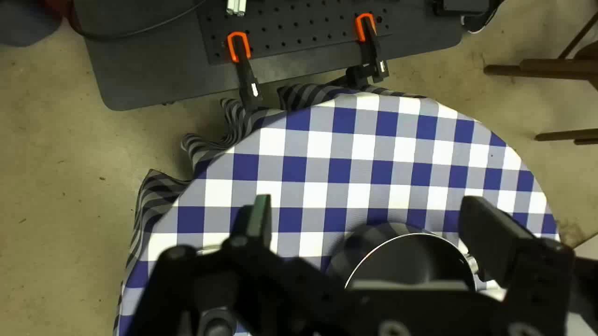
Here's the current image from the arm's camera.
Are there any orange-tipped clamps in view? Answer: Yes, two clamps with orange parts are on the edge of the dark table.
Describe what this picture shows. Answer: A black gripper is over a table with a blue and white checked cloth and a dark, shiny pot on it, next to a dark table with two clamps.
how far apart the point at (56, 220) and the pot near (416, 261)
Use a full sentence. Answer: The distance of the point at (56, 220) from the pot near (416, 261) is about 123 centimetres.
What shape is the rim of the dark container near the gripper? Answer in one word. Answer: Round
